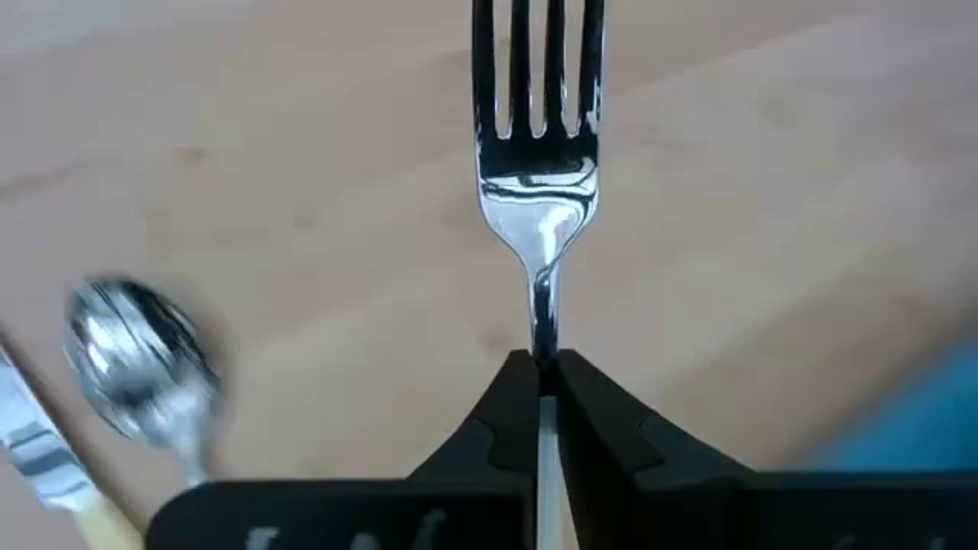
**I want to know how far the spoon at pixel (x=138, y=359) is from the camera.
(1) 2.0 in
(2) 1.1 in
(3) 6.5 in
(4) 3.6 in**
(3)

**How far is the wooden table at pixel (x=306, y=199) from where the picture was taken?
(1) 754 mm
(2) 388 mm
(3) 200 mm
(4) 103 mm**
(3)

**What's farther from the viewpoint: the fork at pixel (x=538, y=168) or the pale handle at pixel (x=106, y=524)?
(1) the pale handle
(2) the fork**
(1)

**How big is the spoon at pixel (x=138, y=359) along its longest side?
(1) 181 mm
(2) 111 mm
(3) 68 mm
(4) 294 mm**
(3)

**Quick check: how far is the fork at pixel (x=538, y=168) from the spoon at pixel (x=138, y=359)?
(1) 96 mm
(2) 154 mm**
(2)

